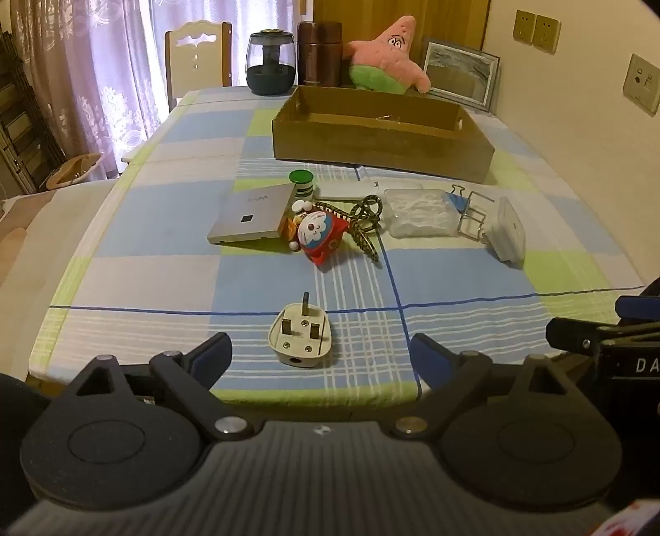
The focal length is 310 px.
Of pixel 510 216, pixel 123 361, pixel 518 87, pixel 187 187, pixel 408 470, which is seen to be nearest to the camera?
pixel 408 470

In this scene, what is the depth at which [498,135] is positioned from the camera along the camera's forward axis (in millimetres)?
592

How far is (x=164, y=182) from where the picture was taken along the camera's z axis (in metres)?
0.405

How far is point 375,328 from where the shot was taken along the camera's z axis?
0.263m

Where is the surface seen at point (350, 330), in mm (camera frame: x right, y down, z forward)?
(25, 59, 261)

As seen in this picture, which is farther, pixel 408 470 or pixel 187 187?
pixel 187 187

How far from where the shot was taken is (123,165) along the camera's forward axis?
64.44 inches

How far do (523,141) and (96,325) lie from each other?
2.863ft

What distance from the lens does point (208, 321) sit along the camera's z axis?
0.258m

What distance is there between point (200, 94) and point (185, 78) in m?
0.719

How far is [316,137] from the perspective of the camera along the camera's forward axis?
16.33 inches

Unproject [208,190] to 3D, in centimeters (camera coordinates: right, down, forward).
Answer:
(-15.2, -9.7, 39.2)

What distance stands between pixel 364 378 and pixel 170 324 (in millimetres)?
176

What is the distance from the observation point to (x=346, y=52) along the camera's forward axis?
64.5cm

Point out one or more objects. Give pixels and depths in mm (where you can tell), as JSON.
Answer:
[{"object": "clear plastic bag", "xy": [419, 211]}, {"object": "checked tablecloth", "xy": [165, 264], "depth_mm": 299}, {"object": "dark glass jar", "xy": [271, 66]}, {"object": "patterned cord", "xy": [365, 225]}, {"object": "pink star plush", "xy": [388, 56], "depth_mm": 594}, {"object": "open cardboard box", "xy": [382, 142], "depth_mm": 409}]

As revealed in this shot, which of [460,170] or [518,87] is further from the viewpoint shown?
[518,87]

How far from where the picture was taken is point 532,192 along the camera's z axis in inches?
17.06

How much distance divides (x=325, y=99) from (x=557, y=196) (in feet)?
1.614
